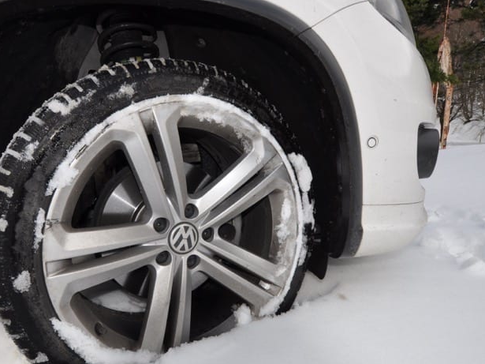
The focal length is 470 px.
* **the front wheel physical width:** 667 millimetres.
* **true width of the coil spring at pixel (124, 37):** 138 millimetres.
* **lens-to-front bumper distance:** 986 millimetres.
